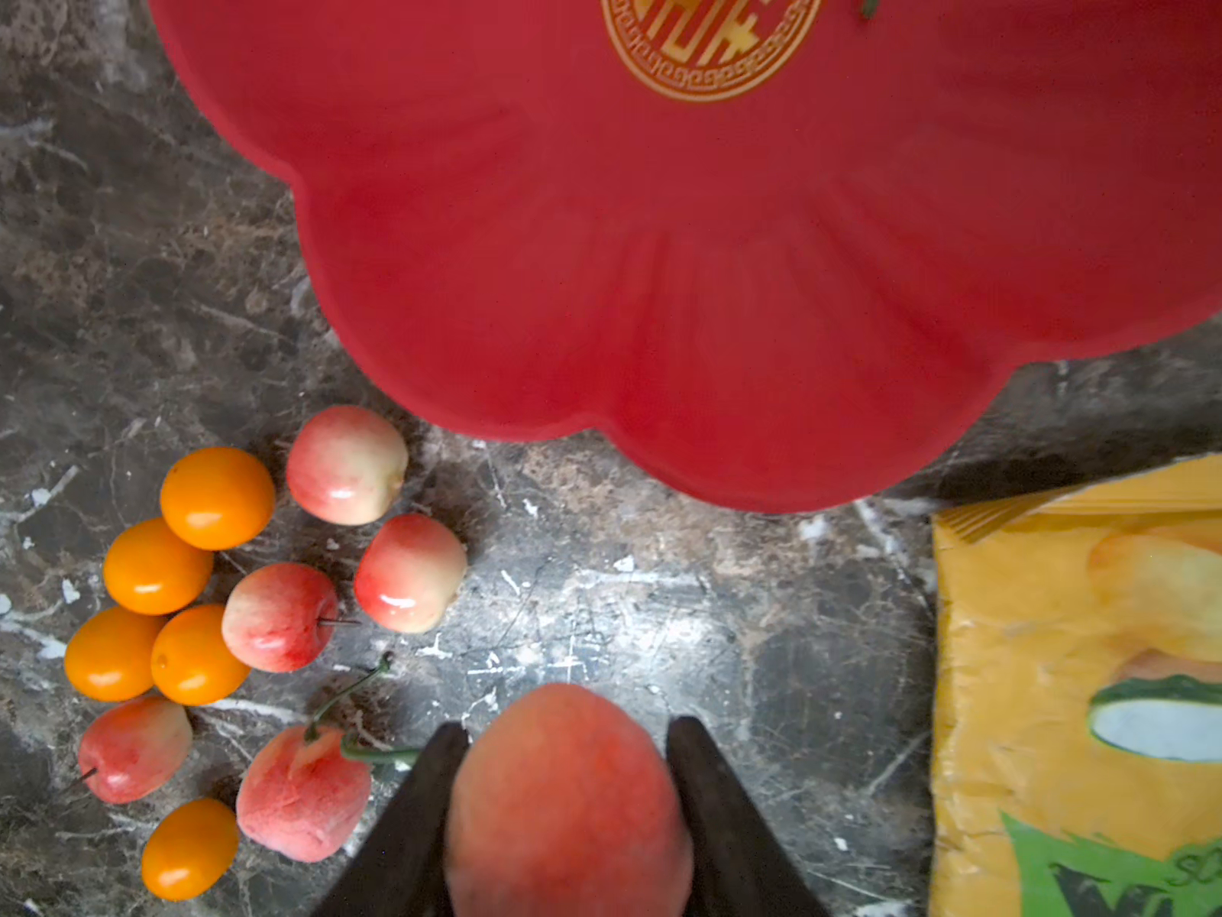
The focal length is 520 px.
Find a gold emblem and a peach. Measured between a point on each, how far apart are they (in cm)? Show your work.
Gold emblem: at (701, 49), depth ≈ 14.4 cm
Peach: at (564, 835), depth ≈ 6.7 cm
Difference in the image plane ≈ 15.7 cm
Depth difference = 14.4 - 6.7 = 7.7 cm
Straight-line distance = √(difference in the image plane² + depth difference²) = √(15.7² + 7.7²) = 17.5 cm
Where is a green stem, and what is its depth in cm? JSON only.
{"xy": [385, 663], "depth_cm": 19.9}
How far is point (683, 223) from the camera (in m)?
0.153
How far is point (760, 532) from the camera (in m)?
0.170
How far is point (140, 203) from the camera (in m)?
0.181
